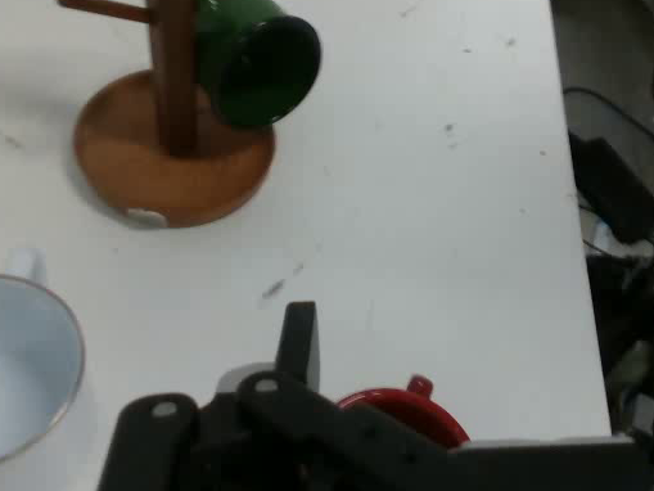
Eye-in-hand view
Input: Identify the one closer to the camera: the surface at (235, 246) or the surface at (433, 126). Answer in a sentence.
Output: Checking the surface at (235, 246) against the surface at (433, 126), the one with less depth is the surface at (235, 246).
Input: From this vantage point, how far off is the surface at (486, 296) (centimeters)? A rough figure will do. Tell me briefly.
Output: The depth at the surface at (486, 296) is 59 centimeters.
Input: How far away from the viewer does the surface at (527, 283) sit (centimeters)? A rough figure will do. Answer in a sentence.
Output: From the lens, the surface at (527, 283) is about 60 centimeters away.
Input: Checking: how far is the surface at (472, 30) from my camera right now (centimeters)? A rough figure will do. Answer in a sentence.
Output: In camera coordinates, the surface at (472, 30) has a depth of 75 centimeters.
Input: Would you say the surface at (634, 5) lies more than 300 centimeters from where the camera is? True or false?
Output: False
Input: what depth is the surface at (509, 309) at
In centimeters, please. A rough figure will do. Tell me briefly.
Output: The surface at (509, 309) sits 59 centimeters from the camera.
